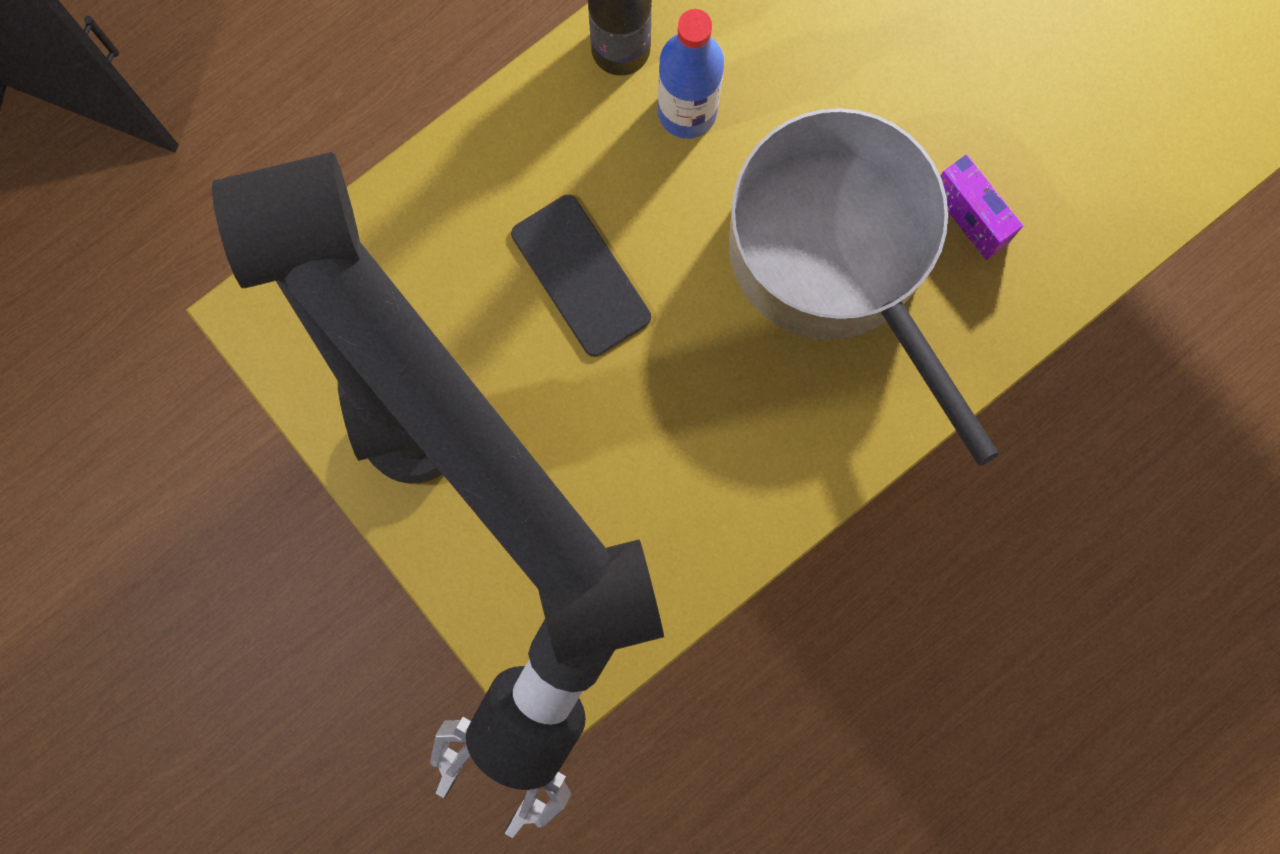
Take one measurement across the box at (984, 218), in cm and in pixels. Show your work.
Physical span ~ 9.3 cm
Edge pixels: (946, 169), (1006, 245)
Span in the image = sqrt((1006 - 946)**2 + (245 - 169)**2) = 97 px
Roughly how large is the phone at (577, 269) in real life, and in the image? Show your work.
Physical span ~ 15.4 cm
Edge pixels: (539, 210), (623, 340)
Span in the image = sqrt((623 - 539)**2 + (340 - 210)**2) = 155 px
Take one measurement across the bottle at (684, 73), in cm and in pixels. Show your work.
Physical span ~ 5.8 cm
Edge pixels: (659, 72), (722, 75)
Span in the image = sqrt((722 - 659)**2 + (75 - 72)**2) = 63 px
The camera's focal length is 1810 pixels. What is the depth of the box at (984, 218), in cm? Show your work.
Distance from the camera = focal length * physical span / span in the image = 1810 * 9.3 / 97 = 173.5 cm
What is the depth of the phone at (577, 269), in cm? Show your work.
Distance from the camera = focal length * physical span / span in the image = 1810 * 15.4 / 155 = 179.8 cm
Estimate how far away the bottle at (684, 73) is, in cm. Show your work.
Distance from the camera = focal length * physical span / span in the image = 1810 * 5.8 / 63 = 166.6 cm
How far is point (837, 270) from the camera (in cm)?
177.8
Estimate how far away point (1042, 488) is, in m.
2.665
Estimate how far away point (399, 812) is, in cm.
259.5
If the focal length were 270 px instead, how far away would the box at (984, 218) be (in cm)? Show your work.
Distance from the camera = focal length * physical span / span in the image = 270 * 9.3 / 97 = 25.9 cm
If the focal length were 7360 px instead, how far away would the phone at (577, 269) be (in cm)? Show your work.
Distance from the camera = focal length * physical span / span in the image = 7360 * 15.4 / 155 = 731.3 cm
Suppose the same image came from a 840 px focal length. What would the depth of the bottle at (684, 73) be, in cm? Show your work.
Distance from the camera = focal length * physical span / span in the image = 840 * 5.8 / 63 = 77.3 cm
